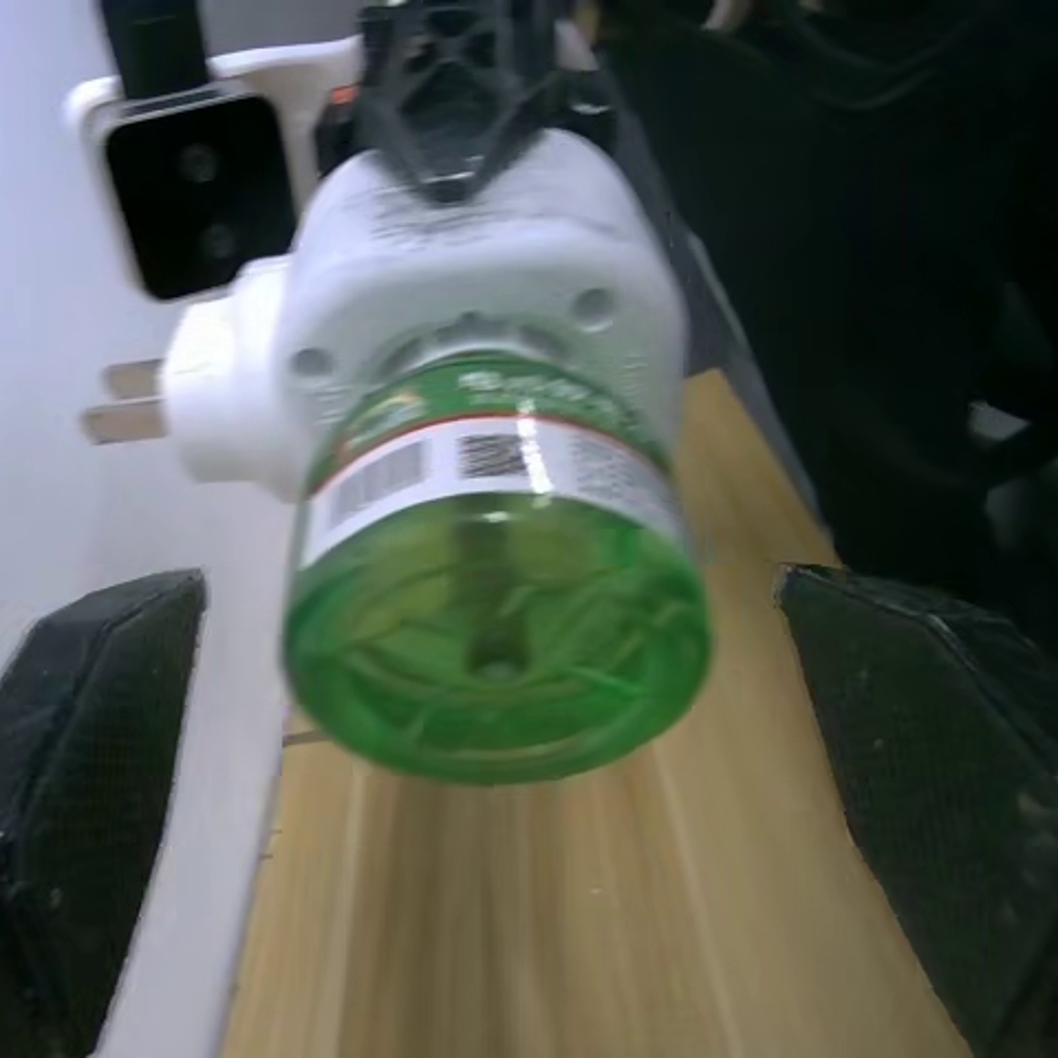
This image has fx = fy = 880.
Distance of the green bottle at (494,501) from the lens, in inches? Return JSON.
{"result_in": 3.1}
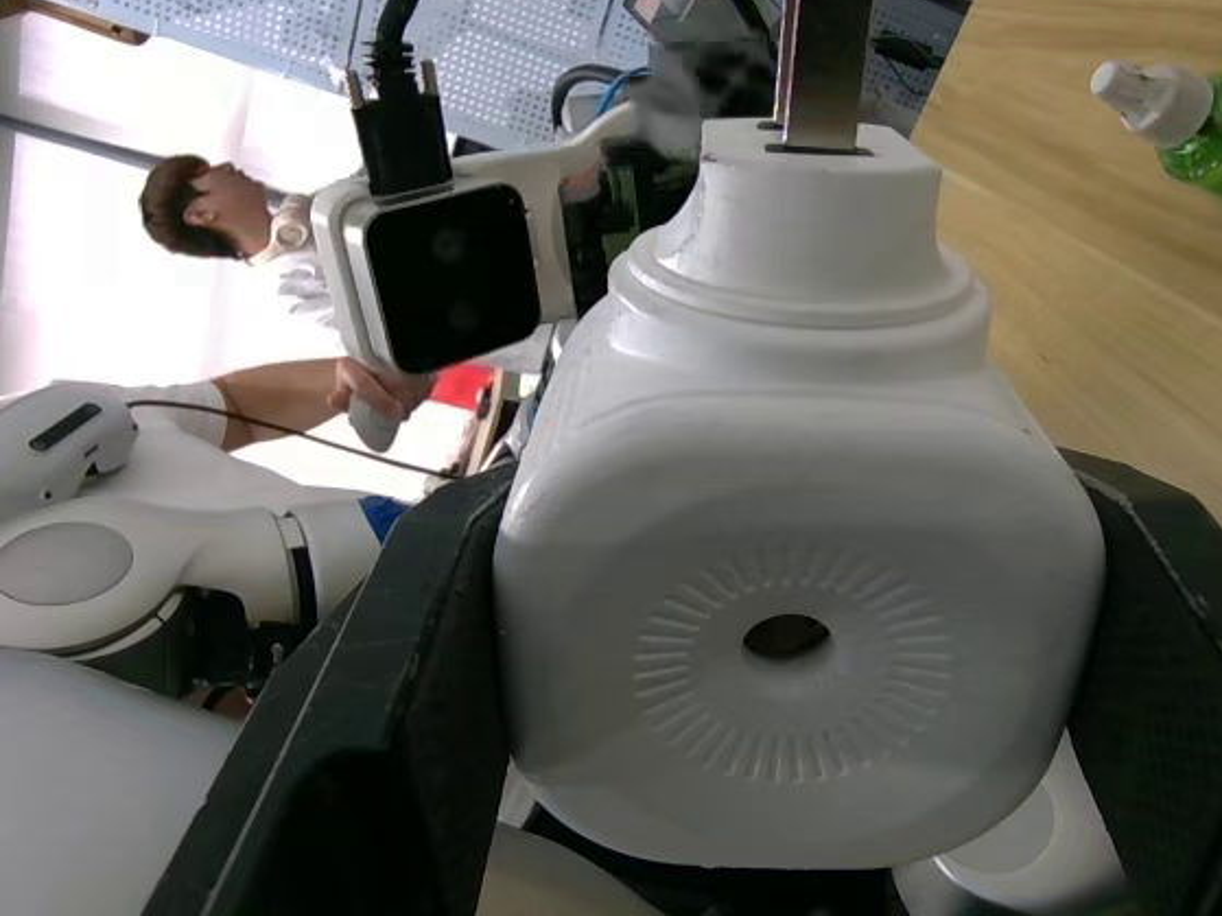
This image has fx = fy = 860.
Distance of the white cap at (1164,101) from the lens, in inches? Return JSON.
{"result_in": 13.2}
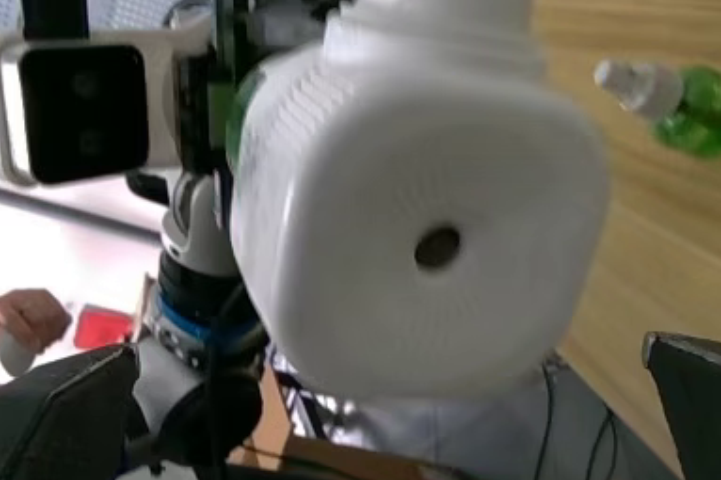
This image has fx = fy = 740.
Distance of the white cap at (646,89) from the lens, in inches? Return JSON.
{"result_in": 14.7}
